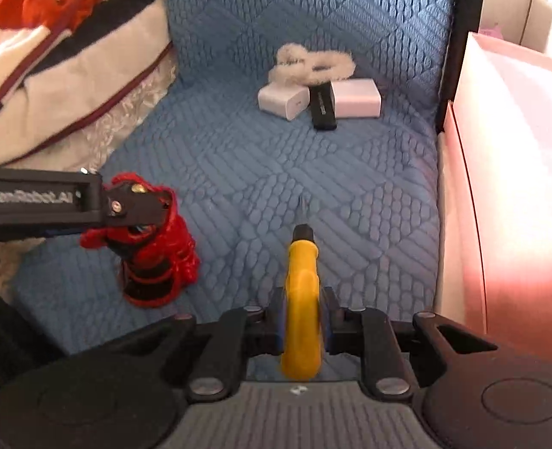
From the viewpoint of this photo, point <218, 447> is 4.1 centimeters away.
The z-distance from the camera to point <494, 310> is 14.0 centimeters.
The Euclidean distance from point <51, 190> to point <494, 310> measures 21.7 centimeters.
